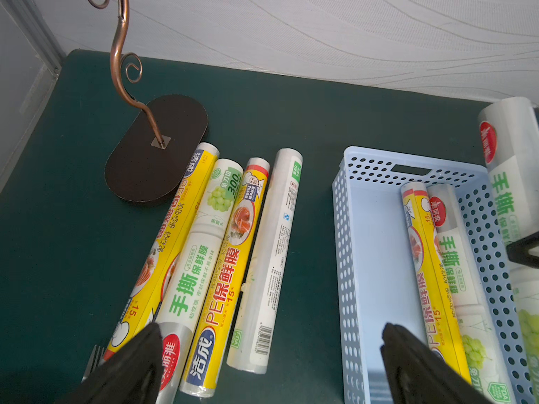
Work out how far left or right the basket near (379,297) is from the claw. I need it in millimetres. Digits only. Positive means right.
156
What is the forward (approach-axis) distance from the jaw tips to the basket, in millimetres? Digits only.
198
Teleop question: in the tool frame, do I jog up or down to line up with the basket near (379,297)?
down
